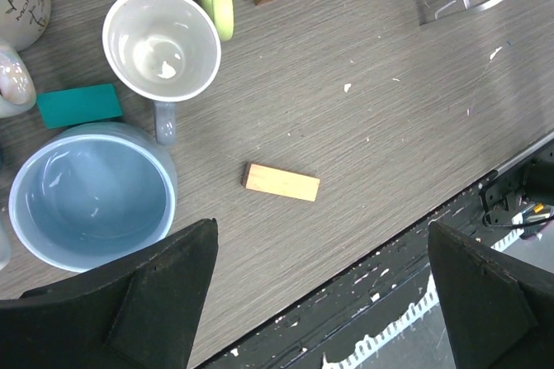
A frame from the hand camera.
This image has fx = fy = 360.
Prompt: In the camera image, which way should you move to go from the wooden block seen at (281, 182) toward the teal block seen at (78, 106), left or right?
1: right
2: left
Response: 2

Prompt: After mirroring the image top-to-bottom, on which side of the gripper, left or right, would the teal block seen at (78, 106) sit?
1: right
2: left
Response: 2

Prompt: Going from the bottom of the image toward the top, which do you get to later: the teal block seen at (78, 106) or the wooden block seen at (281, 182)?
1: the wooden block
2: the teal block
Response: 2

